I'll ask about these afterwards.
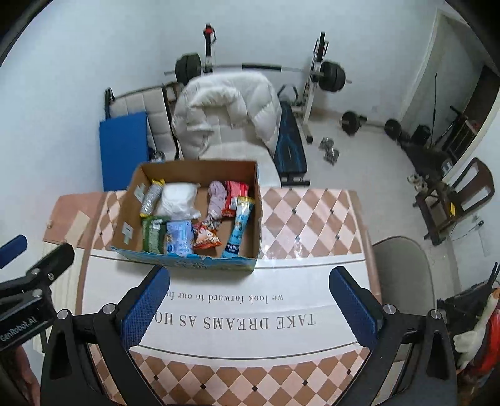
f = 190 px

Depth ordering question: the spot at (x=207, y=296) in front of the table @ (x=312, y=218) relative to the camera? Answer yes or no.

yes

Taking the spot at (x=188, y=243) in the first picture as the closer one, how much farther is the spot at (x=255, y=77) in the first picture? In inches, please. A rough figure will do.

about 15 in

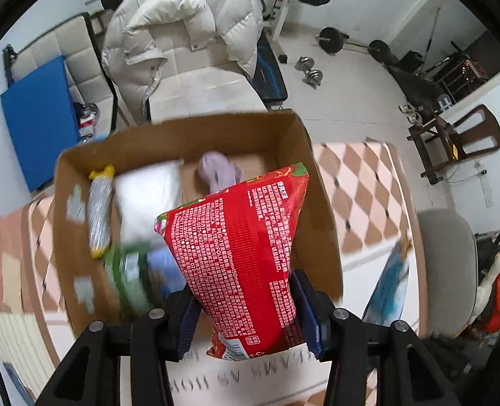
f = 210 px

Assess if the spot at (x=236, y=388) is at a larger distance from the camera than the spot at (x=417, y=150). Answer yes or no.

no

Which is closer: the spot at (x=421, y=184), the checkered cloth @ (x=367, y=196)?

the checkered cloth @ (x=367, y=196)

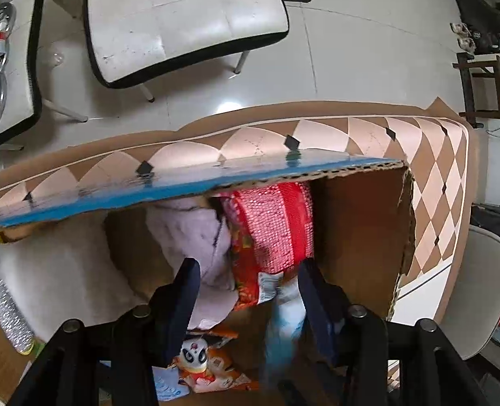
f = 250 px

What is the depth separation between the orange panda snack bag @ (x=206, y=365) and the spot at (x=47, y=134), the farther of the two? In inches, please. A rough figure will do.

about 17 in

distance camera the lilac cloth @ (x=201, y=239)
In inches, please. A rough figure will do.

about 6 in

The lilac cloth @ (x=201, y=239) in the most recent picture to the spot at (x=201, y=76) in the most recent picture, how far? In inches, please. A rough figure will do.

about 29 in

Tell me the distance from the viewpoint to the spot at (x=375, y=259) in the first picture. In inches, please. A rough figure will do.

about 17 in

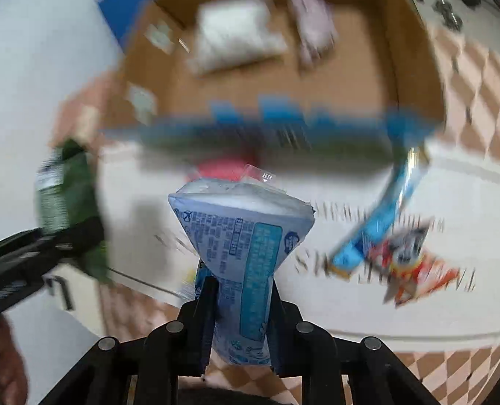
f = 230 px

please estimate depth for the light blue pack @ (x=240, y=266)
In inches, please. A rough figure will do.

about 4 in

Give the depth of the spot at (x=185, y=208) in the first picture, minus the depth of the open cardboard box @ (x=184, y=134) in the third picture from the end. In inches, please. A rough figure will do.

8 in

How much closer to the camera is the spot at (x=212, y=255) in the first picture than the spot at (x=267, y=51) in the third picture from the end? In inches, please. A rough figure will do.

29 in

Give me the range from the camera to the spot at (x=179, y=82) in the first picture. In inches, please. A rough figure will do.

about 49 in

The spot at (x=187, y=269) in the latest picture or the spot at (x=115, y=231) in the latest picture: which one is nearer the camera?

the spot at (x=187, y=269) in the latest picture

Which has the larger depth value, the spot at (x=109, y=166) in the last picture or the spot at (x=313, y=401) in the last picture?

the spot at (x=109, y=166) in the last picture

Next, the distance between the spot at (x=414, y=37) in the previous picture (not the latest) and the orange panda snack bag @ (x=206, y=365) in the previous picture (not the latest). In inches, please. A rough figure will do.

about 63 in

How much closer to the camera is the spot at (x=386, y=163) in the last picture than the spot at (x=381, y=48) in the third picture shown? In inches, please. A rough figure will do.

27 in

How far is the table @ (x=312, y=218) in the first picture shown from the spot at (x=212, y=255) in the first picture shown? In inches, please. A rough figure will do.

about 10 in

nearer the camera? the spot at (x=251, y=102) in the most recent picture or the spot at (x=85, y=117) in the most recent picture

the spot at (x=251, y=102) in the most recent picture

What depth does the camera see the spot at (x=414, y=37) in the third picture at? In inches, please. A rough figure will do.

about 36 in

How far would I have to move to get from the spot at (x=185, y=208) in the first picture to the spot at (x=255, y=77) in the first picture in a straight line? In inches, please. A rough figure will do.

about 30 in

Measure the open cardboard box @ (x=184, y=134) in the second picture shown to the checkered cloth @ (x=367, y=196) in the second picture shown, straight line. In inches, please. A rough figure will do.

about 13 in

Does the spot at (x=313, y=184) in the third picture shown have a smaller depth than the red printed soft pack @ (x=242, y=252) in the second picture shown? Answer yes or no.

no

